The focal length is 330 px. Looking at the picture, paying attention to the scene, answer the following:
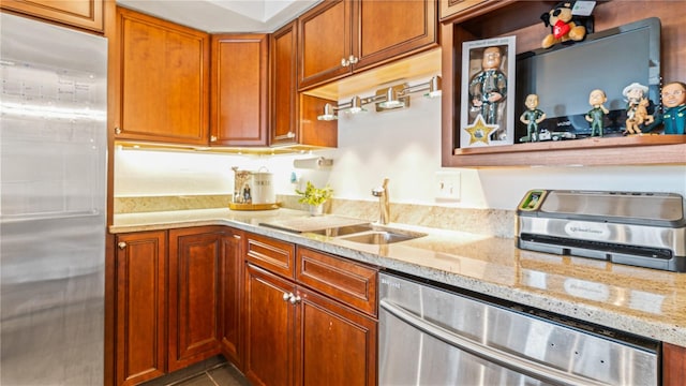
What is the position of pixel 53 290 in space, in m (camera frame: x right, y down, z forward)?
(-1.33, 0.45, 1.52)

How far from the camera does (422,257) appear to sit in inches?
41.6

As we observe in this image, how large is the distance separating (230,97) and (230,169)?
68 centimetres

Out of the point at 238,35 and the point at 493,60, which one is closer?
the point at 493,60

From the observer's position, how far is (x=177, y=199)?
247 centimetres

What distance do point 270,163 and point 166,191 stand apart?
813 millimetres

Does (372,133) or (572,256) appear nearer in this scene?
(572,256)

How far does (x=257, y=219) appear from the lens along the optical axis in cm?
200

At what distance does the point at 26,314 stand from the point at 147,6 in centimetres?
170

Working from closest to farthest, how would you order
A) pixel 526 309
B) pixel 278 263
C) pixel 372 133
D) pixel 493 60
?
pixel 526 309, pixel 493 60, pixel 278 263, pixel 372 133

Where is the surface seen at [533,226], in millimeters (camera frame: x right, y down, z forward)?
(642, 114, 1117)

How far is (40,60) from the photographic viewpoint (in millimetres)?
1463

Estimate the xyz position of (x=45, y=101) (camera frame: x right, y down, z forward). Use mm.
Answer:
(-1324, -408, 1473)

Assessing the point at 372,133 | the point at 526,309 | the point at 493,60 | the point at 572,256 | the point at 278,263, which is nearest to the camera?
the point at 526,309

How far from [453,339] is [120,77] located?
2146 mm

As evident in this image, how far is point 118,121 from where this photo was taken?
1901mm

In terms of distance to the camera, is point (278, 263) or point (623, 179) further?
point (278, 263)

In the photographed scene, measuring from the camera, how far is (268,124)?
2.26 m

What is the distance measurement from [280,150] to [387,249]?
1.56 metres

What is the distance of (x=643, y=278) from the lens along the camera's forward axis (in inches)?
32.3

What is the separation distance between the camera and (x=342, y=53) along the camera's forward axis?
1.69 m

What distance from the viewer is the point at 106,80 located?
164cm

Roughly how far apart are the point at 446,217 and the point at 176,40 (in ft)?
6.47
